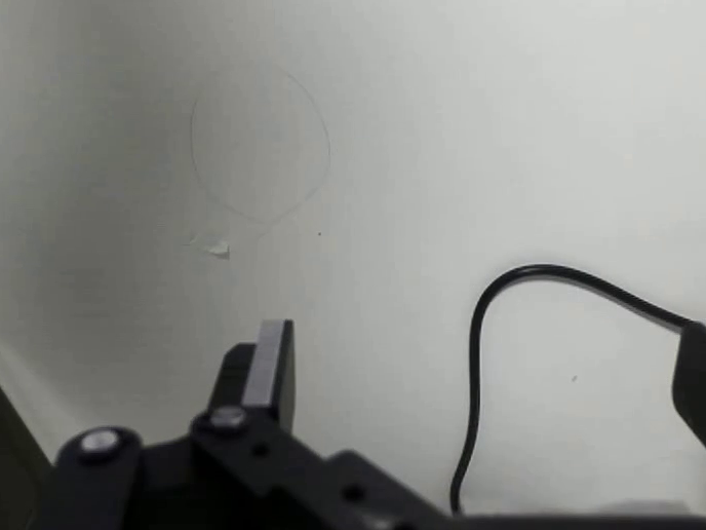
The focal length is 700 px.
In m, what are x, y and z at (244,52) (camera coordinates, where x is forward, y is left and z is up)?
(0.368, 0.057, 0.112)

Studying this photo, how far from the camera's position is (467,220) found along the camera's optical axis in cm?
41.2

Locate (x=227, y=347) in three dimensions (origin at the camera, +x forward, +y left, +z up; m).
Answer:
(0.475, 0.085, -0.056)

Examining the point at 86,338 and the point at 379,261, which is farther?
the point at 86,338

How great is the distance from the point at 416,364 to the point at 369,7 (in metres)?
0.231

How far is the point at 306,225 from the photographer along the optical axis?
421mm

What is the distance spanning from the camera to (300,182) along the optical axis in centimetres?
40.6

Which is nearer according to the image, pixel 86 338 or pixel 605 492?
pixel 86 338

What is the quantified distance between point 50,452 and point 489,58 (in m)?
0.433

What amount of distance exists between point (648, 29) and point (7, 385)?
0.473m

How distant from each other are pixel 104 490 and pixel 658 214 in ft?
1.223

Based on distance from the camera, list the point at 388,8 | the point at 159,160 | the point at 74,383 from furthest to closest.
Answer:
the point at 74,383 → the point at 159,160 → the point at 388,8

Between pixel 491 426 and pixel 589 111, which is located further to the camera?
pixel 491 426

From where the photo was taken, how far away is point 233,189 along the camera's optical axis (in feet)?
1.349

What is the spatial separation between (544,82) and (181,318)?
0.882 feet

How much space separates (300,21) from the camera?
1.174ft

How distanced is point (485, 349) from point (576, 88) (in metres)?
0.177

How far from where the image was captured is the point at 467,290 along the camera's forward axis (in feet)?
1.433

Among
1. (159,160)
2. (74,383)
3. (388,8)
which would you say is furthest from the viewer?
(74,383)

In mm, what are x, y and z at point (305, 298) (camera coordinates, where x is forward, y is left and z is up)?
(449, 31, -21)

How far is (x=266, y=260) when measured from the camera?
436mm

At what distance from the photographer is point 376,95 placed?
1.232 ft

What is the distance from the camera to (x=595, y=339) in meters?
0.451
